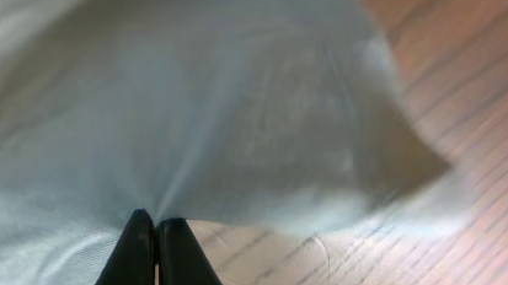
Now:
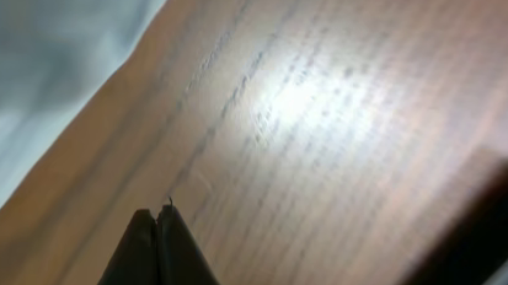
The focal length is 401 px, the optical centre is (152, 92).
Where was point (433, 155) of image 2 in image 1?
out of view
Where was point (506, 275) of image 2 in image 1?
out of view
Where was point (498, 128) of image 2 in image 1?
out of view
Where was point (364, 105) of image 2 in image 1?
[465, 227]
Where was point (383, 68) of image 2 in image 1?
[487, 204]
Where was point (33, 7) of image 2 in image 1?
[249, 99]
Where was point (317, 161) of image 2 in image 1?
[416, 260]
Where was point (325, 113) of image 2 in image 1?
[433, 225]
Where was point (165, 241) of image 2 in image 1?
on the gripper
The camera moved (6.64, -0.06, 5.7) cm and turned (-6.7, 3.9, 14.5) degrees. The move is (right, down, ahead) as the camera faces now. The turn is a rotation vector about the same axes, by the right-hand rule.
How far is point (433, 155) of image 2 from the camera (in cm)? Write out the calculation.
In image 1: out of view, so can't triangulate
Depth ≈ 15.2 cm
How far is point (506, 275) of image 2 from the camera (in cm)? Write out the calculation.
In image 1: out of view, so can't triangulate
Depth ≈ 16.0 cm
